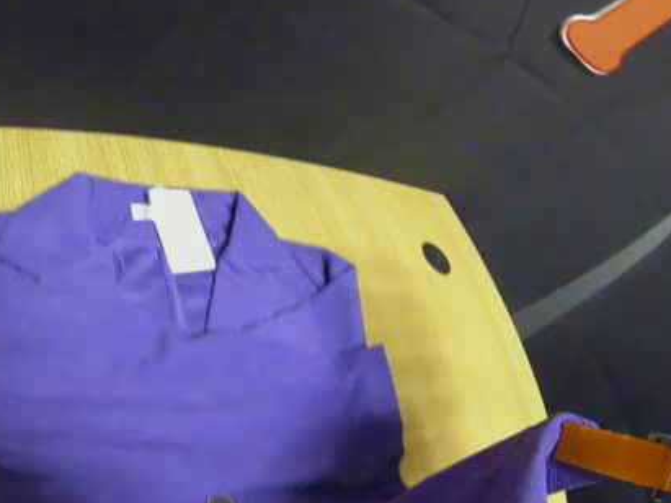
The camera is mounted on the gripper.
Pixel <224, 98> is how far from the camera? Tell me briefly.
Approximately 20.6 inches.
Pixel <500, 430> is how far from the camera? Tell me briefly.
Approximately 25.6 inches.
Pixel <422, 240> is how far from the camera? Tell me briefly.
Approximately 31.2 inches.
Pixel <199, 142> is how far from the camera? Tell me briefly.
Approximately 23.5 inches.
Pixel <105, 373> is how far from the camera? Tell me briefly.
Approximately 13.8 inches.
